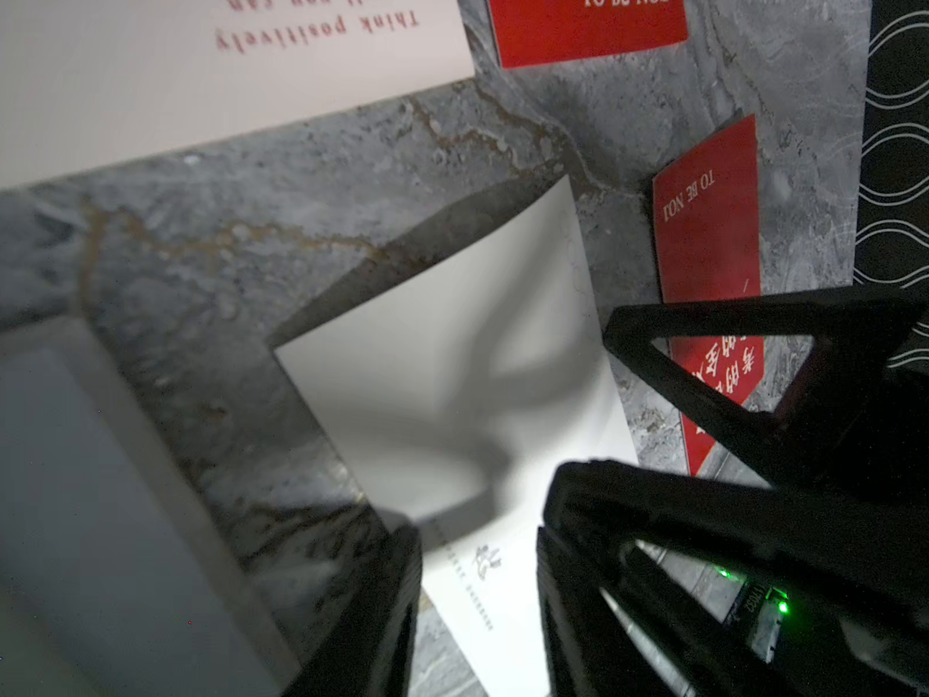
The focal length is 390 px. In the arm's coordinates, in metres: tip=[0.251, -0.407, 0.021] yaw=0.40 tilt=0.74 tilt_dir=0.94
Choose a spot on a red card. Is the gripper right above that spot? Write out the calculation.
Red card: at (704, 192)
Going straight down, the gripper lands at: (454, 527)
Gap right in the picture ≈ 0.129 m
Gap up in the picture ≈ 0.096 m
Picture right, in the arm's axes = (cos(yaw), sin(yaw)) = (cos(0.40), sin(0.40)) = (0.921, 0.389)
Picture up, in the arm's axes = (-sin(yaw), cos(yaw)) = (-0.389, 0.921)
Move = gap right * picture right + gap up * picture up = 0.129 * (0.921, 0.389) + 0.096 * (-0.389, 0.921) = (0.081, 0.139) m
Goal = tip + move = (0.251, -0.407) + (0.081, 0.139) = (0.332, -0.268) m
Distance to move = sqrt(0.081^2 + 0.139^2) = 0.161 m
Lined up (within 0.02 m)? 0.161 >= 0.02, so no
